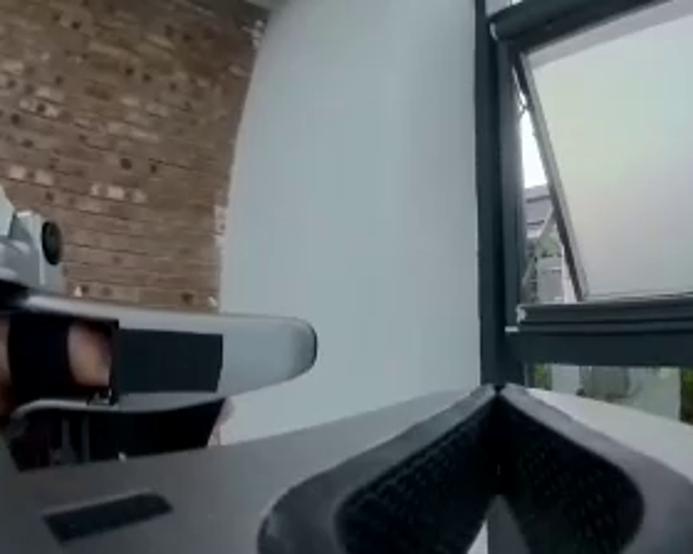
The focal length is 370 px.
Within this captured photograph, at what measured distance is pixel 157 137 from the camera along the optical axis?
1.502 meters

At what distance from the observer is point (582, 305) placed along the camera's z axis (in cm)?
63.5

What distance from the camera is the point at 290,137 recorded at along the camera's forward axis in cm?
118.9

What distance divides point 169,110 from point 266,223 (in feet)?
2.421

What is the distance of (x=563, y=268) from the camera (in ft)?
3.051

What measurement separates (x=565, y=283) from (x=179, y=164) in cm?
151.4

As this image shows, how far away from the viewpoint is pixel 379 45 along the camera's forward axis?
83.0 cm

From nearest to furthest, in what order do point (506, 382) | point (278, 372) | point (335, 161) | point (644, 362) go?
point (278, 372) → point (644, 362) → point (506, 382) → point (335, 161)

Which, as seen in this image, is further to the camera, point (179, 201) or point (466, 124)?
point (179, 201)

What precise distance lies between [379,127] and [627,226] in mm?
695

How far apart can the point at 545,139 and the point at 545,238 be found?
287mm

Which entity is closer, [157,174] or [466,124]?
[466,124]

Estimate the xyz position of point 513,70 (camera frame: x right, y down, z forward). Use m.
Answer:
(0.404, -0.541, 0.809)

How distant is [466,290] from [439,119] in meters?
0.396

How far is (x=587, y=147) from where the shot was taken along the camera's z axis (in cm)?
80.3

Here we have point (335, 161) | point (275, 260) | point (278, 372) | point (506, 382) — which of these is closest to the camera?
point (278, 372)

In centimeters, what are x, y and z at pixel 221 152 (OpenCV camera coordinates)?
(-56.1, -51.3, 164.8)

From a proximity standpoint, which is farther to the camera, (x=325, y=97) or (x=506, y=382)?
(x=325, y=97)

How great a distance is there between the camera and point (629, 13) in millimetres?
564

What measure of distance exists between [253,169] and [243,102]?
1.564 ft

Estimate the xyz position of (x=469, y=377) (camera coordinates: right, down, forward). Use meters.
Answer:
(0.252, 0.225, 0.792)

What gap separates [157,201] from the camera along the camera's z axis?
1.514m

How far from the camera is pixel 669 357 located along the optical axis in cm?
49.3
